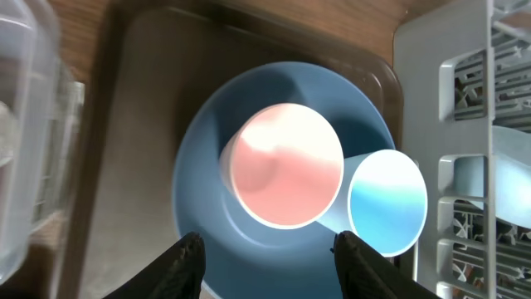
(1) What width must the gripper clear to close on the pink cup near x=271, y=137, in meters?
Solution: Side to side, the width of the pink cup near x=271, y=137 is about 0.076 meters.
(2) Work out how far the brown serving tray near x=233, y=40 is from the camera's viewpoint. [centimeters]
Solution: The brown serving tray near x=233, y=40 appears at a camera distance of 24.5 centimeters.
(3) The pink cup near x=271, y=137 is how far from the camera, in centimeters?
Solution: From the viewpoint of this photo, the pink cup near x=271, y=137 is 20.9 centimeters away.
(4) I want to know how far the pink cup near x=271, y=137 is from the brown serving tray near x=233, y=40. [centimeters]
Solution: Measured point to point, the pink cup near x=271, y=137 and the brown serving tray near x=233, y=40 are 10.3 centimeters apart.
